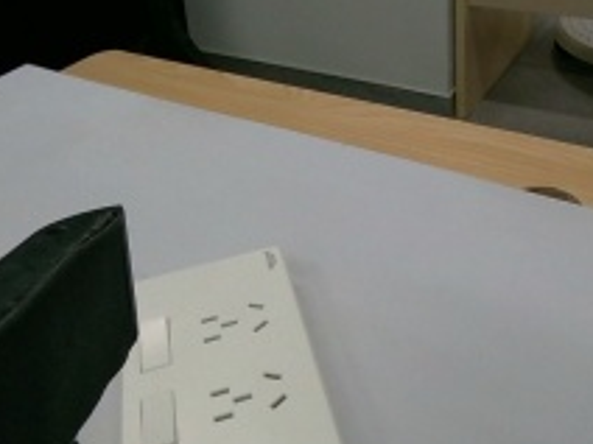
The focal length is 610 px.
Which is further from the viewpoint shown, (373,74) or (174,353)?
(373,74)

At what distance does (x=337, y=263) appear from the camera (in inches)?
13.92

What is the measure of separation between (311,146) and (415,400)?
0.765ft

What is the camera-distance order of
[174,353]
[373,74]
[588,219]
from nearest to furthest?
[174,353], [588,219], [373,74]

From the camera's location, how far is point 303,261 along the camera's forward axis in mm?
361

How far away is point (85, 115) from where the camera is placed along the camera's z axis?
0.554 m

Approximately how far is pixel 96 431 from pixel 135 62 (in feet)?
1.597

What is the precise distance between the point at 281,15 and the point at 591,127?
918 mm

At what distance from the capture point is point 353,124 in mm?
513

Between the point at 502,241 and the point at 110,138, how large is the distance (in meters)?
0.331

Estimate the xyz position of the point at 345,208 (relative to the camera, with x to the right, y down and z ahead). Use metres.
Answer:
(0.032, -0.009, 0.394)

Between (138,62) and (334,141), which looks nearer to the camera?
(334,141)

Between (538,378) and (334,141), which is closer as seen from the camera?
(538,378)

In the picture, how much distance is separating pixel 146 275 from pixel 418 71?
1359mm

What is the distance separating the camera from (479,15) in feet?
4.966

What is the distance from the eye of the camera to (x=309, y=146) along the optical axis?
460 millimetres

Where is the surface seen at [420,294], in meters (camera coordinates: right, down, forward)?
(0.067, 0.039, 0.325)

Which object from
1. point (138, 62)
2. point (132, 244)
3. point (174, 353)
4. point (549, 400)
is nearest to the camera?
point (549, 400)

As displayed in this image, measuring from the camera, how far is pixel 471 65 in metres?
1.561

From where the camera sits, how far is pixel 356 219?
38.2 cm

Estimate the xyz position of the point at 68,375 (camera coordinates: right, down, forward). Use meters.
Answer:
(-0.028, 0.019, 0.078)

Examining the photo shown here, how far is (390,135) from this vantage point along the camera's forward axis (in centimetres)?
49.2

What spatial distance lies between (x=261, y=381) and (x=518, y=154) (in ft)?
0.920
